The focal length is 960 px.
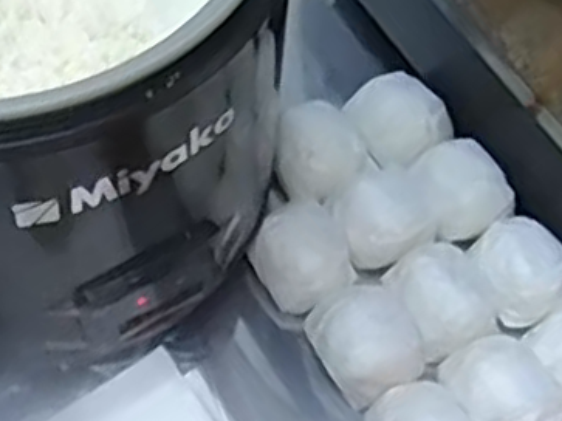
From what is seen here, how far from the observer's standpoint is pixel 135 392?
705 mm

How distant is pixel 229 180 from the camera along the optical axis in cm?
70.6

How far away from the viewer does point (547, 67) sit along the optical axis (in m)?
0.750

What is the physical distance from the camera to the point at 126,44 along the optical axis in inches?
24.90

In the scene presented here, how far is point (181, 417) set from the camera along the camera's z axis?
70.2cm

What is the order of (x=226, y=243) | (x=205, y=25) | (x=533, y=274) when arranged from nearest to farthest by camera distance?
(x=205, y=25), (x=226, y=243), (x=533, y=274)

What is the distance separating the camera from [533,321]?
777 mm

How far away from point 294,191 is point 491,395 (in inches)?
8.87

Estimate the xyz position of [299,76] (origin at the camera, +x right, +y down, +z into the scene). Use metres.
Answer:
(0.021, -0.149, 1.064)

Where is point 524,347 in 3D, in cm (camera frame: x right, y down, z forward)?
(18.3, 10.3, 74.9)

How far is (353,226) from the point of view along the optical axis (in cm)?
78.3

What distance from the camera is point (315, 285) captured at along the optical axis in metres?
0.746

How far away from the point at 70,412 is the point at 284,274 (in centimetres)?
19.2

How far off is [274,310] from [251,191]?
10.6cm

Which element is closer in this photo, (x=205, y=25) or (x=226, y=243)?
(x=205, y=25)

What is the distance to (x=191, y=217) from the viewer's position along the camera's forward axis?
0.716 m

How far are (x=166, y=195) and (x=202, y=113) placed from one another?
96mm

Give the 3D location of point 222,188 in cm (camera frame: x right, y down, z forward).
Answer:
(-4.3, -1.7, 70.5)

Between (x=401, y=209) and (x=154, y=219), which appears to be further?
(x=401, y=209)

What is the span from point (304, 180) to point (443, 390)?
0.658ft

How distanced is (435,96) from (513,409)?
278 millimetres

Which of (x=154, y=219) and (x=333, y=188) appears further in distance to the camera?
(x=333, y=188)

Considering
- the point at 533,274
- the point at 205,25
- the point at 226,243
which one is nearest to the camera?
the point at 205,25
